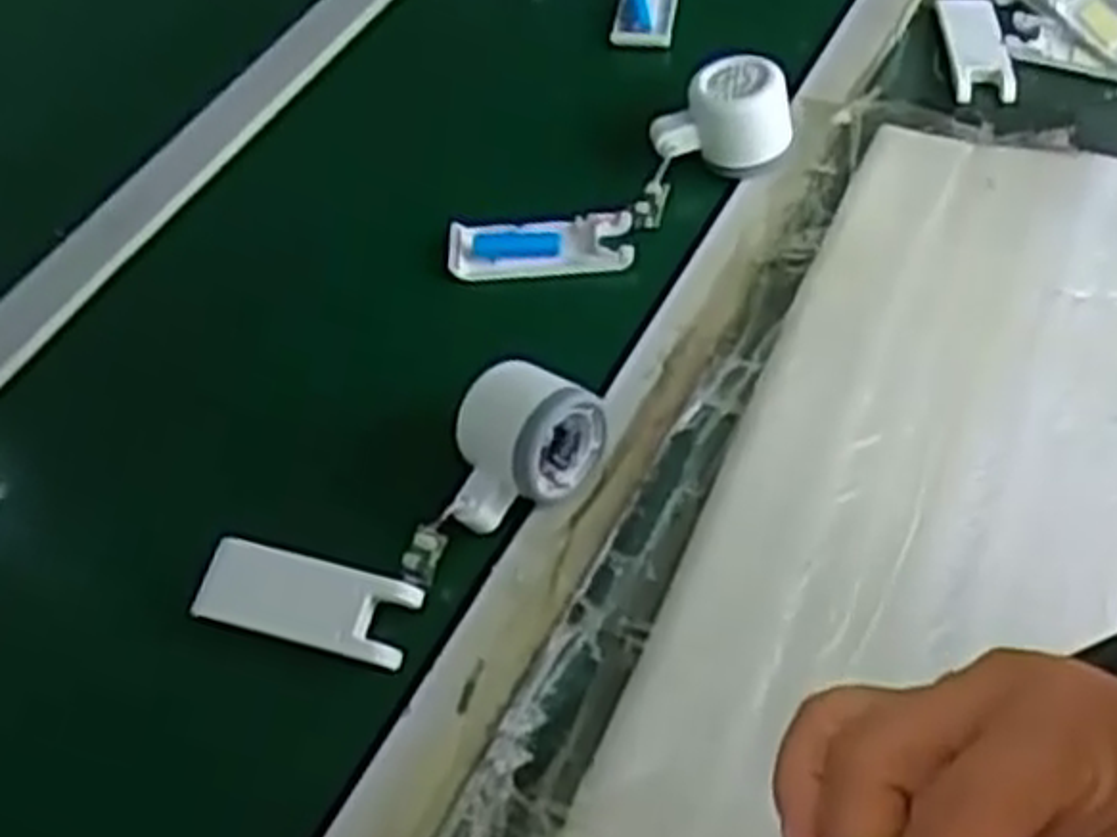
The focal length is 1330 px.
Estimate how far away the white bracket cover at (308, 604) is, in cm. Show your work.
Edges: (195, 594), (402, 652)
Physical size: about 10.0 cm
Apparent size = sqrt((402 - 195)^2 + (652 - 594)^2) = 215 px
Distance from the camera = focal length * physical size / apparent size = 1330 * 10.0 / 215 = 61.9 cm
